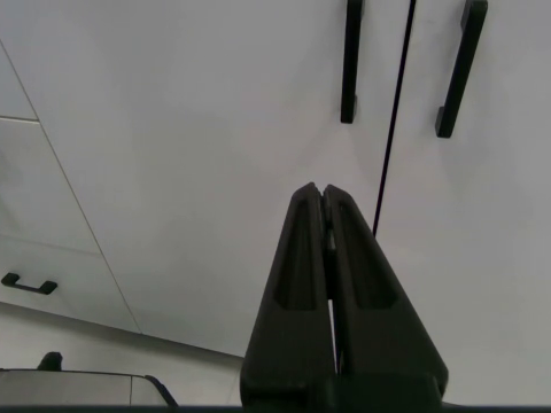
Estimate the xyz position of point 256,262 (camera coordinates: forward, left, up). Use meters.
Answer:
(0.493, 0.024, -0.073)

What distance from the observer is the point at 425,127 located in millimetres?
325

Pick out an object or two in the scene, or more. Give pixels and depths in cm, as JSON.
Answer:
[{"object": "cupboard doors", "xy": [527, 207], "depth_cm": 34.5}]

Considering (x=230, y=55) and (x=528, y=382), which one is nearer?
(x=230, y=55)

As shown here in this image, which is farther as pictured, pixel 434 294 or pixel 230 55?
pixel 434 294

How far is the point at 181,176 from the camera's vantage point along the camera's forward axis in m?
0.436

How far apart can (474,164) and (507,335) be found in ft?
0.859

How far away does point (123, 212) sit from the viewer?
0.504m

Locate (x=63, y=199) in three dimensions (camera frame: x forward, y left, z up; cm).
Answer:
(52.3, 28.8, 1.0)

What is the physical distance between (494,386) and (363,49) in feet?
1.697

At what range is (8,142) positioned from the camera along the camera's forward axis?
483 millimetres

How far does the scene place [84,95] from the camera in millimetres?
402

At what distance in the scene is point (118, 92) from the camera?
0.387 metres

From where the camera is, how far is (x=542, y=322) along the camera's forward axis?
42.9 centimetres

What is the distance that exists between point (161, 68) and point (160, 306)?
413 mm

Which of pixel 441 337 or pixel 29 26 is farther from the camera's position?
pixel 441 337

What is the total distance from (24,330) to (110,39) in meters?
0.721

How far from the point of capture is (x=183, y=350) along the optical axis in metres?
0.745
